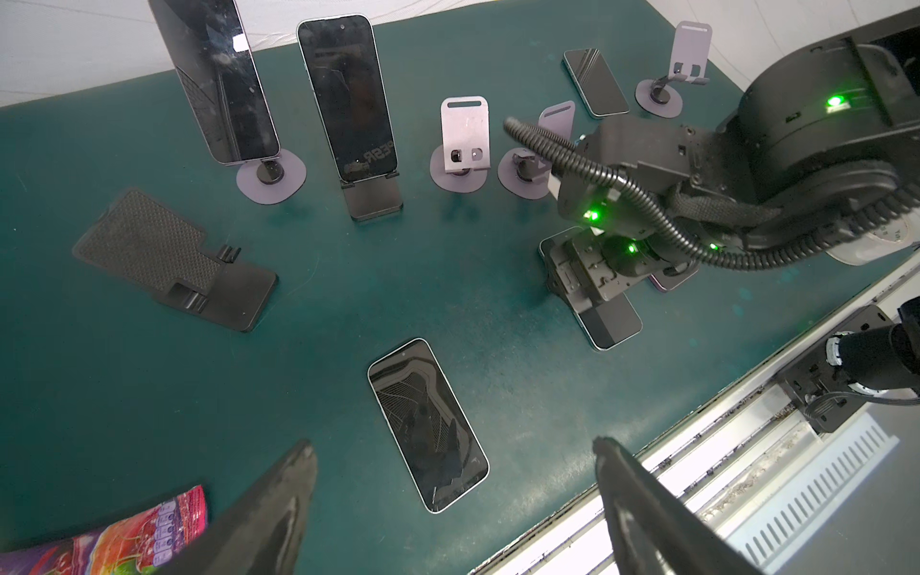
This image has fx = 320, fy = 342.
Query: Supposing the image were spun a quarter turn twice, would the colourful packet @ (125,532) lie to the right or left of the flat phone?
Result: Right
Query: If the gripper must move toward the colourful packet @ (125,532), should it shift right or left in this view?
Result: Left
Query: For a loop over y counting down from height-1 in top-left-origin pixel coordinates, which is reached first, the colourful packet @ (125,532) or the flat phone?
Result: The colourful packet
